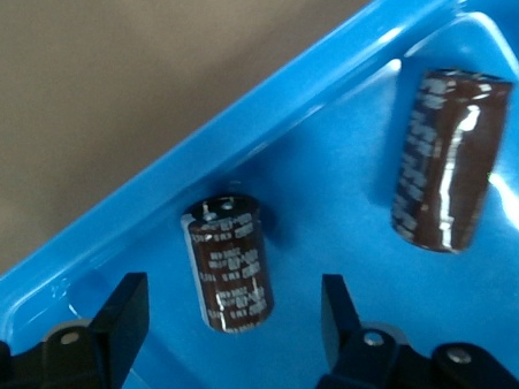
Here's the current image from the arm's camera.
Query: If you measured the dark cylindrical capacitor near [458, 115] with a tape, what would you get along its longest side? No need to be exact. Use a full sentence.
Result: Measured end to end, the dark cylindrical capacitor near [458, 115] is approximately 63 millimetres.
Query: How wide is the dark cylindrical capacitor near [458, 115] where the fingers would close on it? No need to be exact. Use a full sentence.
Result: The span of the dark cylindrical capacitor near [458, 115] from edge to edge is 29 millimetres.
